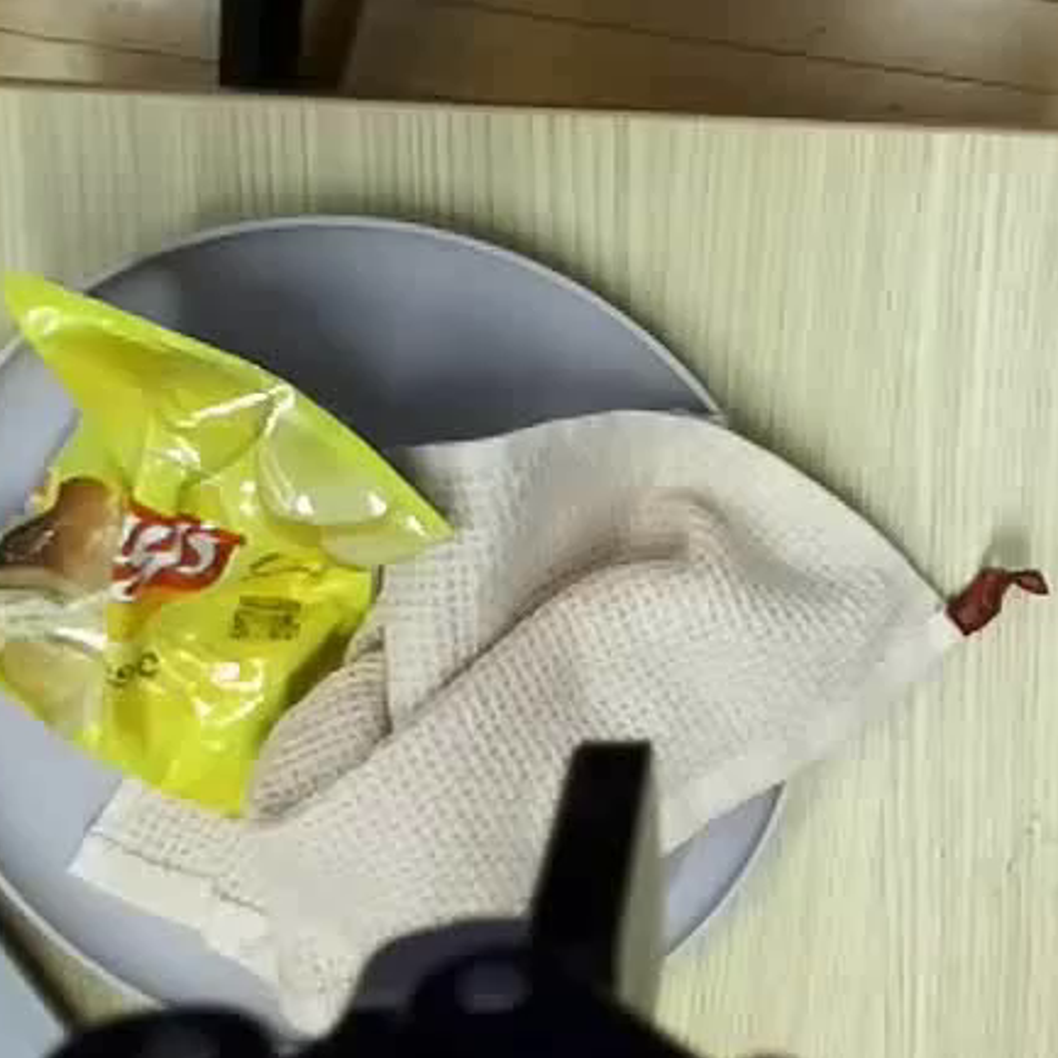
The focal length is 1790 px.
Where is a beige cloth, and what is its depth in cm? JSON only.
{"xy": [660, 602], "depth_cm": 50.0}
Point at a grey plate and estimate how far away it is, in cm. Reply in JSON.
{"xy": [445, 338], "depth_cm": 50.7}
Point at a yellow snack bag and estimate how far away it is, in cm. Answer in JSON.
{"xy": [162, 602], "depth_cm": 48.2}
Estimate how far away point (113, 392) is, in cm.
45.3
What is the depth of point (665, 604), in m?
0.50
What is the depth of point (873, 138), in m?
0.50
